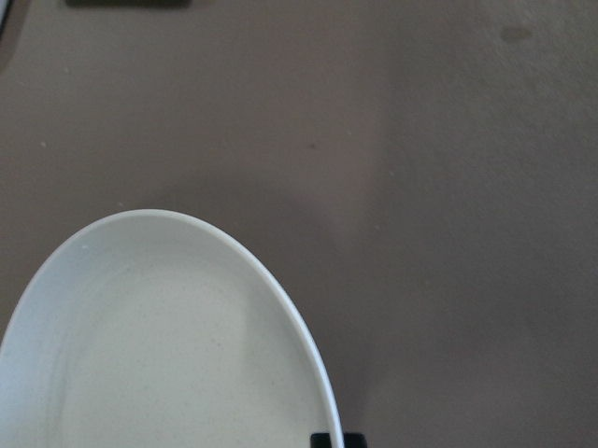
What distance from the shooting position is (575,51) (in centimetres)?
20.7

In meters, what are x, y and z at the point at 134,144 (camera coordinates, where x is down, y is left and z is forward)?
(-0.053, 0.111, 0.289)

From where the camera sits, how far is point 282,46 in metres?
0.26

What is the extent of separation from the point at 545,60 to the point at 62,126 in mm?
312

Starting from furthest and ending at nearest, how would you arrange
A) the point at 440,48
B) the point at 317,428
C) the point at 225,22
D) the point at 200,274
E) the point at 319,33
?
the point at 225,22 → the point at 319,33 → the point at 440,48 → the point at 200,274 → the point at 317,428

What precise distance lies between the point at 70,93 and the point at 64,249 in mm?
161

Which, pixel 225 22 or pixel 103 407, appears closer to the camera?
pixel 103 407

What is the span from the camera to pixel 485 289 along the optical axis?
7.96 inches

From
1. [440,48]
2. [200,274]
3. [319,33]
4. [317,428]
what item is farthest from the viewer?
[319,33]

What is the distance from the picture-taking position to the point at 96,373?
22.6 centimetres

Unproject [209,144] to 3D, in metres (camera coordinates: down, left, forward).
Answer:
(-0.049, 0.056, 0.269)

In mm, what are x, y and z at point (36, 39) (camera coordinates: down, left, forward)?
(-145, 209, 341)

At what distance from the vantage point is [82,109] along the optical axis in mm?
311

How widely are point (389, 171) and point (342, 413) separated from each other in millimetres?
125

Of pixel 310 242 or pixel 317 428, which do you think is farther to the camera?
pixel 310 242

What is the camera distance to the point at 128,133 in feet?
0.96

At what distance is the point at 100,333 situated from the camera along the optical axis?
8.89 inches

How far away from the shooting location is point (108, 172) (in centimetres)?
29.3

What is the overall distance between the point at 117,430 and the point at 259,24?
9.65 inches

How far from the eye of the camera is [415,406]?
0.665 feet

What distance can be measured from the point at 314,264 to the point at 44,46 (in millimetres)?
283

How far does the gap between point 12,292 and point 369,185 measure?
26.1cm

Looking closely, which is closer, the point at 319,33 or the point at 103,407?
the point at 103,407
